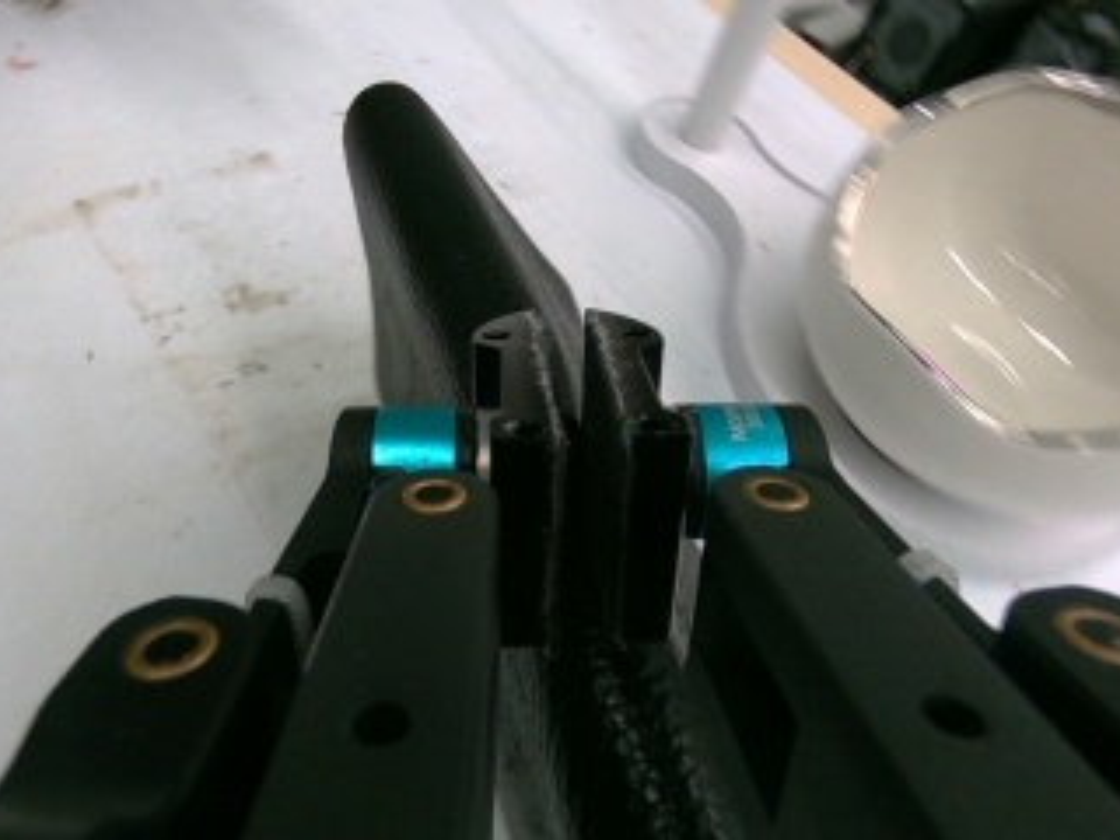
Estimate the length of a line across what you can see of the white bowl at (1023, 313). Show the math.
Physical size ≈ 13.6 cm
Opposite edges: (1022, 75), (1022, 512)
Size in the image = 512 - 75 = 437 px
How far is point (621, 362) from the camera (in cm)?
10.2
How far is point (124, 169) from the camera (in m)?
0.288
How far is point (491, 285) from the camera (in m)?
0.144
